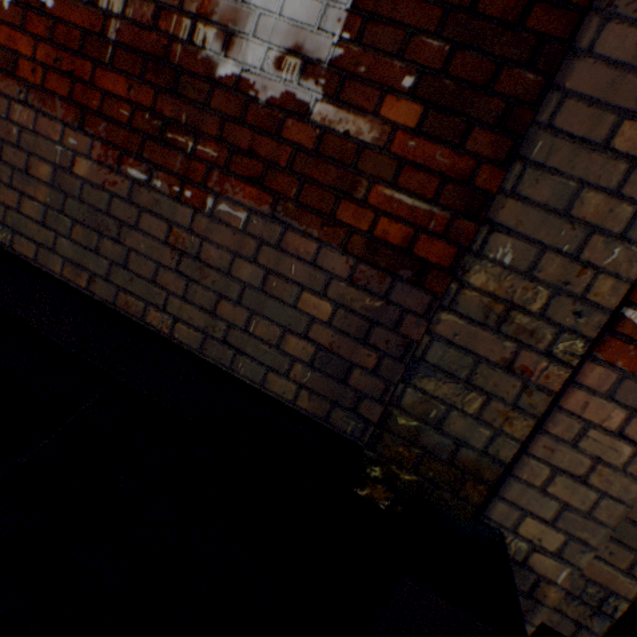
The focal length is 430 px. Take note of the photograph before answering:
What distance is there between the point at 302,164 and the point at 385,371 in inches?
32.8

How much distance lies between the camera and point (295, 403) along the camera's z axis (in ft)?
5.73

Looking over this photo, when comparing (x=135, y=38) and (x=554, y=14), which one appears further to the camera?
(x=135, y=38)

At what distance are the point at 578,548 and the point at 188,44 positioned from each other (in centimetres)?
229

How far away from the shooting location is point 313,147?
5.24ft

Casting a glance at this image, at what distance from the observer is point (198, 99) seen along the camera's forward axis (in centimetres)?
169

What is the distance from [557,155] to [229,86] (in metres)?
1.16

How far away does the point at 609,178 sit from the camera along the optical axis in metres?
1.20

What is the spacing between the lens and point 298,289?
168cm

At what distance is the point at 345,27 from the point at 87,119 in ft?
3.69

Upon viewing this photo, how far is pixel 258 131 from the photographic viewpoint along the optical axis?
1.64 meters

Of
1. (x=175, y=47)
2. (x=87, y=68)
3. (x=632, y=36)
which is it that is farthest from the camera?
(x=87, y=68)

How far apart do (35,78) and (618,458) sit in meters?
2.69

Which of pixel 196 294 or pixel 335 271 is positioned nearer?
pixel 335 271

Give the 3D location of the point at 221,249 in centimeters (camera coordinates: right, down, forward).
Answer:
(-40, -28, 175)

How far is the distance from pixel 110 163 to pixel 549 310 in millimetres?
1777

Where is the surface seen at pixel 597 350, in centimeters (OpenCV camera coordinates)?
(86, 10, 134)

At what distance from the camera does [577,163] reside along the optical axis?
1216 millimetres

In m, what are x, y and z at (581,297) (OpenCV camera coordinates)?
(0.75, -0.06, 1.26)

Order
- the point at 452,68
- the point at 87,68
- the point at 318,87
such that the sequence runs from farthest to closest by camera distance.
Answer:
1. the point at 87,68
2. the point at 318,87
3. the point at 452,68

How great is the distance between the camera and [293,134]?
1.61m

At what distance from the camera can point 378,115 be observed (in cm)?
153
